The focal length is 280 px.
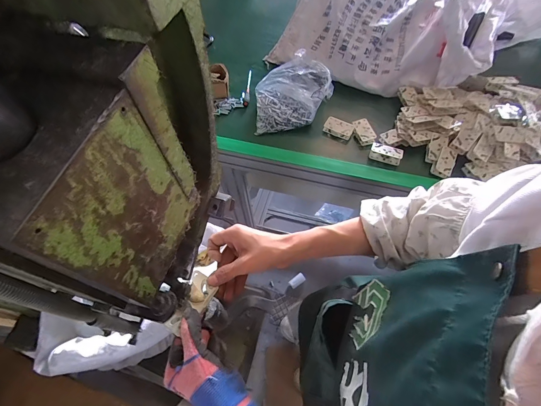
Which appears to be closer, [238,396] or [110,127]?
[110,127]

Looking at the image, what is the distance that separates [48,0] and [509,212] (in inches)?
12.34

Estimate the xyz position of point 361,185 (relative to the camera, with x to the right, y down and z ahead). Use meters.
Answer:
(0.240, -0.046, 0.747)

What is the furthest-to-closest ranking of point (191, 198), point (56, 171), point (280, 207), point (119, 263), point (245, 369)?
point (280, 207)
point (245, 369)
point (191, 198)
point (119, 263)
point (56, 171)

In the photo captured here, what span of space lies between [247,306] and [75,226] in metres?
1.187

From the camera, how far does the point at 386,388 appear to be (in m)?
0.234

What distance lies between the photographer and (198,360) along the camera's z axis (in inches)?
12.65

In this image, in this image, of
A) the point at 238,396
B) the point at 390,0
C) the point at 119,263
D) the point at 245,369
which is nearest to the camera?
the point at 119,263

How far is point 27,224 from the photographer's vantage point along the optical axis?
0.099m

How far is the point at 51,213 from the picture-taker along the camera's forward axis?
10.8 centimetres

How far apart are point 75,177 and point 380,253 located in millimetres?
370

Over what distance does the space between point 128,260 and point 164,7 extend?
136mm

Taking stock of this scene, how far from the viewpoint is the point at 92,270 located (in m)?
0.135

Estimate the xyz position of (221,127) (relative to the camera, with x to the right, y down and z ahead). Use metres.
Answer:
(-0.144, -0.222, 0.836)

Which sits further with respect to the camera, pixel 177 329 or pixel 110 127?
pixel 177 329

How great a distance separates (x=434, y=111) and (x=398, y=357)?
73.2 centimetres

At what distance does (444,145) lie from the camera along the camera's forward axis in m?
0.730

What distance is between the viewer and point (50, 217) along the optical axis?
108 millimetres

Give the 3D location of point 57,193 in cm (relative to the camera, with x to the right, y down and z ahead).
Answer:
(-8.2, -0.4, 10.9)

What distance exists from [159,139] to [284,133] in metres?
0.703

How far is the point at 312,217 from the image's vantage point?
4.732 ft

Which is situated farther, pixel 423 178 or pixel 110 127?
pixel 423 178

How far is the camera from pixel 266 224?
1.448m
